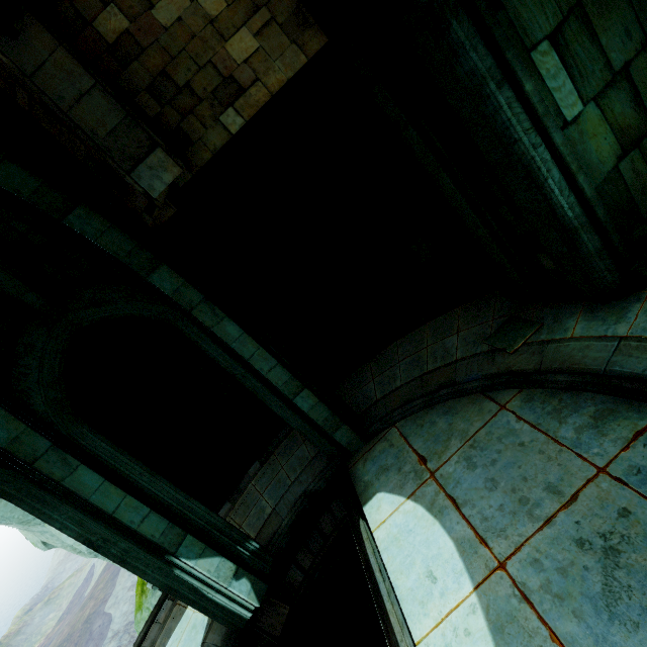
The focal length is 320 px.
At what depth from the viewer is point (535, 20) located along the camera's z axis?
430cm

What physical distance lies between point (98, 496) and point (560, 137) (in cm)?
852

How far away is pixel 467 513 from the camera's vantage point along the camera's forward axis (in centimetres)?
449

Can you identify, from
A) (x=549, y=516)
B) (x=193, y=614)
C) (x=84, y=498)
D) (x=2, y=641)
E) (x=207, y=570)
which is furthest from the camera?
(x=2, y=641)

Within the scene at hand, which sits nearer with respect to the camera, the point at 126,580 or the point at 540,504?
the point at 540,504

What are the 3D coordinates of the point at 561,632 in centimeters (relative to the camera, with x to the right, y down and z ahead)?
(226, 293, 307)

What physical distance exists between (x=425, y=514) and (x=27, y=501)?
5866mm

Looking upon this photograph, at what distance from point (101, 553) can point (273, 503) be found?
3.70 meters

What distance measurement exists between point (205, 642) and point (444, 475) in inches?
221

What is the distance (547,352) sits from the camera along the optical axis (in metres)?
5.39

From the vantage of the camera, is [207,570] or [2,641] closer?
[207,570]

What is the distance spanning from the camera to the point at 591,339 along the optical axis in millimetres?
4988

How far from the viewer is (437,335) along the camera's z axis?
8.12 metres

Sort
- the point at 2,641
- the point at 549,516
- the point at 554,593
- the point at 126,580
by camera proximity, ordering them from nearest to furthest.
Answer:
the point at 554,593 → the point at 549,516 → the point at 126,580 → the point at 2,641

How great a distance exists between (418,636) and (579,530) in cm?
225

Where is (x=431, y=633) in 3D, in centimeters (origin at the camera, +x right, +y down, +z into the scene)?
(126, 363, 379)

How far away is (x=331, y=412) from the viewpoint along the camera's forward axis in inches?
267

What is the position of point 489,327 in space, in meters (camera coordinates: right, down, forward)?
(3.55, 0.08, 6.91)

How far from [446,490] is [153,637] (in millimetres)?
7832

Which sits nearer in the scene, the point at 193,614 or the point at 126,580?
the point at 193,614

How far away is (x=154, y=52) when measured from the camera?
5105mm

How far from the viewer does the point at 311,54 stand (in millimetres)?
5492

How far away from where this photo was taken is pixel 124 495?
5.26 meters
